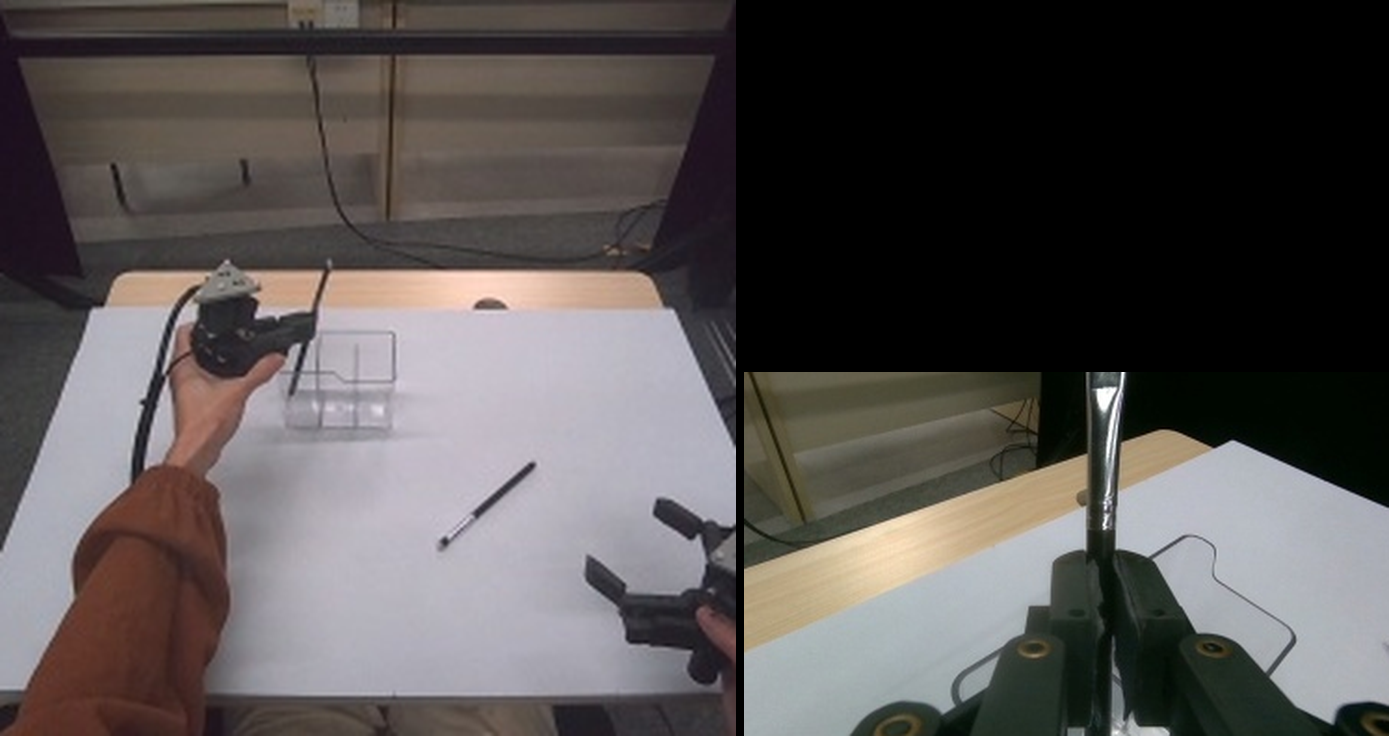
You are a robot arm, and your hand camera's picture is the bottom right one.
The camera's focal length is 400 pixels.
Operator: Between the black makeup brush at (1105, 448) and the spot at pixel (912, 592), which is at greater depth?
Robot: The spot at pixel (912, 592).
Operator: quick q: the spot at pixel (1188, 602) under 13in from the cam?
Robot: Yes.
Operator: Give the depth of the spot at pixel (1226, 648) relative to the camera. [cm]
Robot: 7cm.
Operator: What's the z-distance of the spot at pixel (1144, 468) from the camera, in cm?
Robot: 49cm.
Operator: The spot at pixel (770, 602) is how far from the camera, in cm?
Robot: 27cm.
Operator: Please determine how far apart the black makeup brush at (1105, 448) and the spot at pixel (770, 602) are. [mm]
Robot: 278mm.
